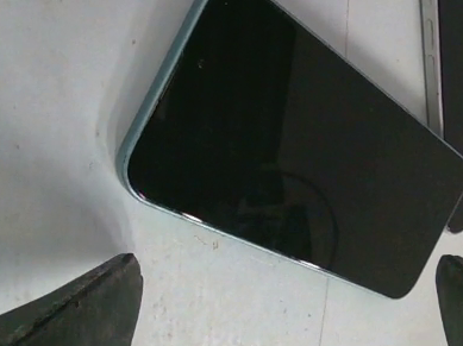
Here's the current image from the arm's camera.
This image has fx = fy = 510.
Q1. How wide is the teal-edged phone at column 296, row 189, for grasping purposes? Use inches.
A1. Approx. 2.8 in.

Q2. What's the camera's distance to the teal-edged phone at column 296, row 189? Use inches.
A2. Approx. 7.2 in.

